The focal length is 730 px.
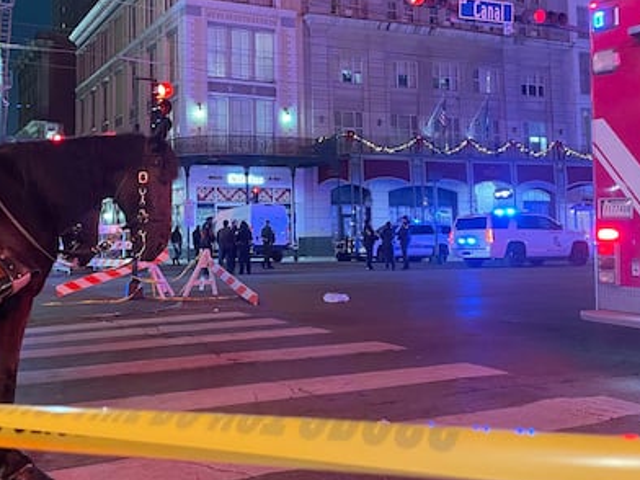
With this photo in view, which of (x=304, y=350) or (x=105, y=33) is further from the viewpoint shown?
(x=105, y=33)

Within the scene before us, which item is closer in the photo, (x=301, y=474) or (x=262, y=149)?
(x=301, y=474)

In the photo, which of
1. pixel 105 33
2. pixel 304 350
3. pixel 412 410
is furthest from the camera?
pixel 105 33

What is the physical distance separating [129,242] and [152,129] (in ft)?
2.67

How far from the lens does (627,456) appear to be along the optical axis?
2041 mm

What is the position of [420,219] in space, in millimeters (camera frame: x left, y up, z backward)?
(-6133, 1272, -45685)

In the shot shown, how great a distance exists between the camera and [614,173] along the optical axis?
801 cm

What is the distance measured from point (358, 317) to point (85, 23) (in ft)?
180

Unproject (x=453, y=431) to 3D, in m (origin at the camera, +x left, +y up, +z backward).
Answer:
(-0.40, -0.58, -2.29)

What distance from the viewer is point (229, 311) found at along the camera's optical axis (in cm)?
1315

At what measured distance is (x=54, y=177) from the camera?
4668mm

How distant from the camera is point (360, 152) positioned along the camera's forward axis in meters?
44.1

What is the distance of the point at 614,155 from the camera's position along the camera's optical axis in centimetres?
802

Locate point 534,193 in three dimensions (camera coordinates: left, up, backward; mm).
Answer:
(-14258, 3130, -50058)

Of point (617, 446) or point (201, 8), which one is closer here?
point (617, 446)

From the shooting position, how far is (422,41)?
155 ft

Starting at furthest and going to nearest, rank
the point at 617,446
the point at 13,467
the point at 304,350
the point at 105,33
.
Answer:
1. the point at 105,33
2. the point at 304,350
3. the point at 13,467
4. the point at 617,446

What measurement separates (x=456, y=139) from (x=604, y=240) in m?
40.2

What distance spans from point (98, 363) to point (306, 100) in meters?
37.2

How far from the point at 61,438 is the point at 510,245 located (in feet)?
88.5

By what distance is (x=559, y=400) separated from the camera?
6.25m

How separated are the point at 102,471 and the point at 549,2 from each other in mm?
52337

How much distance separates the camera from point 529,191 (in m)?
49.8
